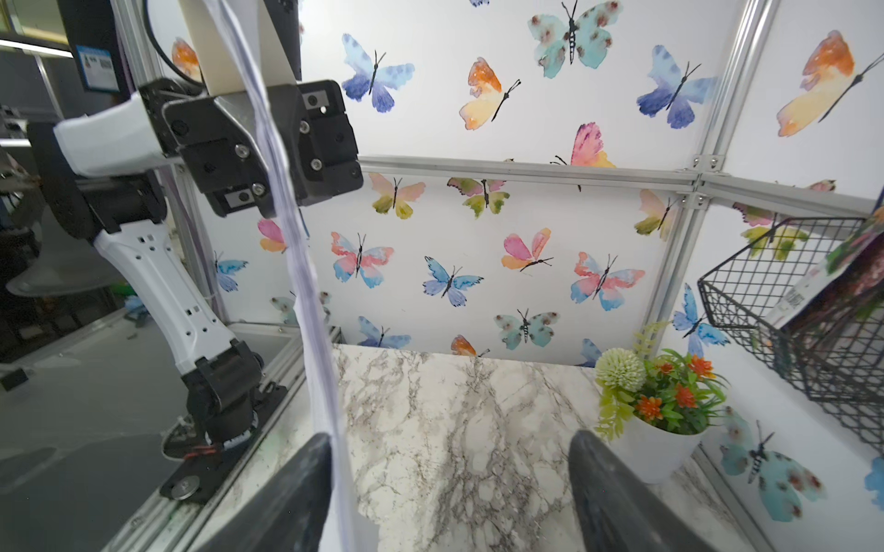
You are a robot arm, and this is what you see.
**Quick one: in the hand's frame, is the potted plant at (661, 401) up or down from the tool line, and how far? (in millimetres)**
Shift 242 millimetres down.

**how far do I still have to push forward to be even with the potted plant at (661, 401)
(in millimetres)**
About 242 millimetres along the axis.

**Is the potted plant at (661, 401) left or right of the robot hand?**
Right, no doubt.

